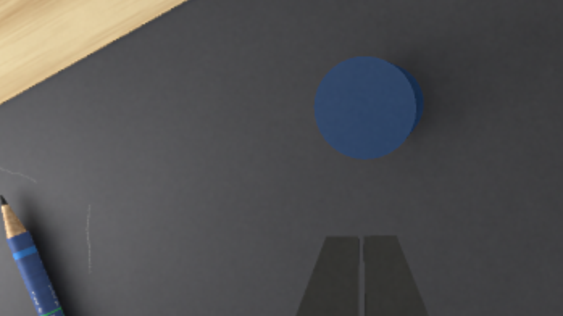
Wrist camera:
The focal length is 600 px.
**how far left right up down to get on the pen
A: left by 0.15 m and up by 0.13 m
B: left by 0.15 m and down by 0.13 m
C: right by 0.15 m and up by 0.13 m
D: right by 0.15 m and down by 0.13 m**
B

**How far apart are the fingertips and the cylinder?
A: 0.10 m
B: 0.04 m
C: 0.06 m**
A

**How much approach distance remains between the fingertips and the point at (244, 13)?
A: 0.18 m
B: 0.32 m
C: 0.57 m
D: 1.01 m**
A

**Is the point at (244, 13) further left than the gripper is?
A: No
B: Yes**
B

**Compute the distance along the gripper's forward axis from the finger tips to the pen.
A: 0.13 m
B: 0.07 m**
A

